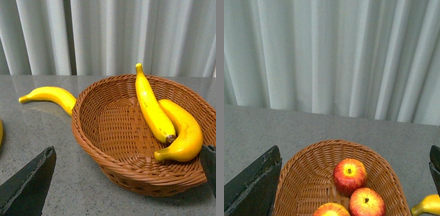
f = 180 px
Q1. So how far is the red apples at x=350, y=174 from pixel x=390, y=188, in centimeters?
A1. 8.6

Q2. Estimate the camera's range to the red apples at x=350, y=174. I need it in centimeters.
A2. 35.0

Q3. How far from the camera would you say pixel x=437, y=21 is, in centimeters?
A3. 50.9

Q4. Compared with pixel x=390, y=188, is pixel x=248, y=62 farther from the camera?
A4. yes

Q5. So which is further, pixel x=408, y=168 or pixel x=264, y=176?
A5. pixel x=408, y=168

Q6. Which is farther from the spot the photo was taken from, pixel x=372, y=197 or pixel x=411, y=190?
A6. pixel x=411, y=190

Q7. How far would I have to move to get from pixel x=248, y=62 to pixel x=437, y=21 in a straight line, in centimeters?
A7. 62.3

